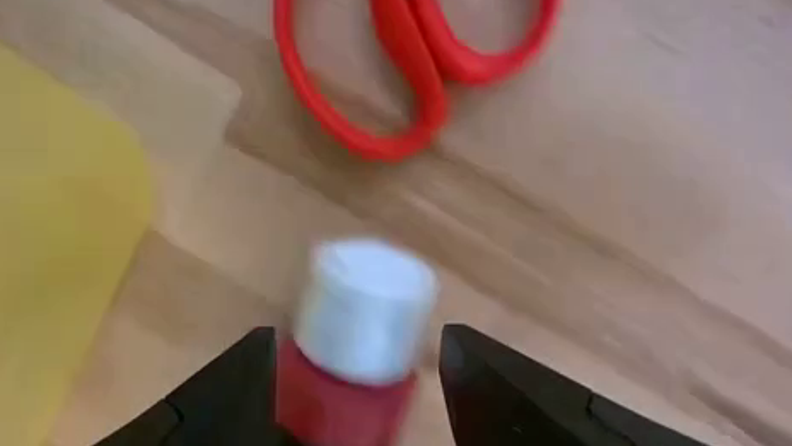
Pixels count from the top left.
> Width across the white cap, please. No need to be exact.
32 mm
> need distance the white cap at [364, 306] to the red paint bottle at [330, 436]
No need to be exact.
33 mm
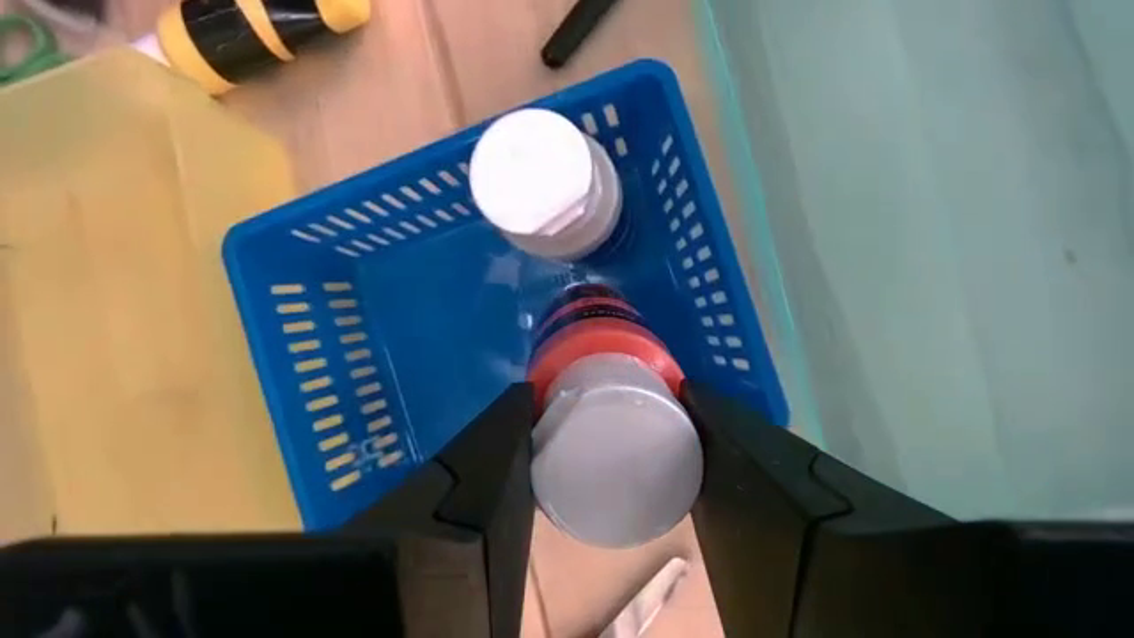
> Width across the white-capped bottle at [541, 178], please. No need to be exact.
28 mm
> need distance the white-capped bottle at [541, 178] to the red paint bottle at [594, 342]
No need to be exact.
37 mm
